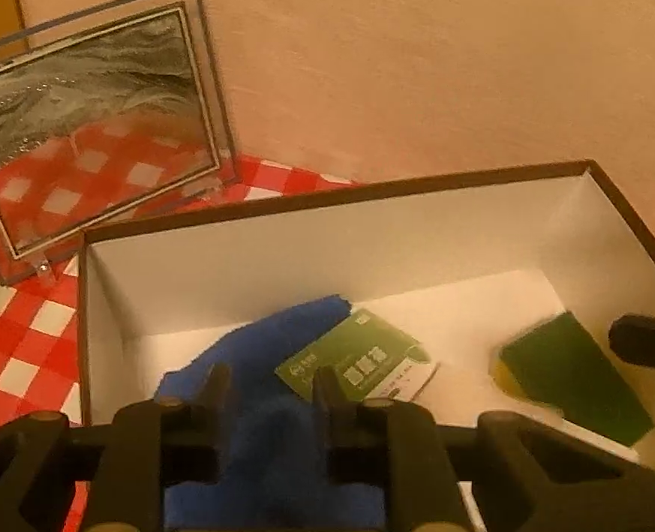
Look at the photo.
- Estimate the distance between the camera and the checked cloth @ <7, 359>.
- 34.8 centimetres
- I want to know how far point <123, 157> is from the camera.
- 39.9 centimetres
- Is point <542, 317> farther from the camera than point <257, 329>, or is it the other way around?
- point <542, 317>
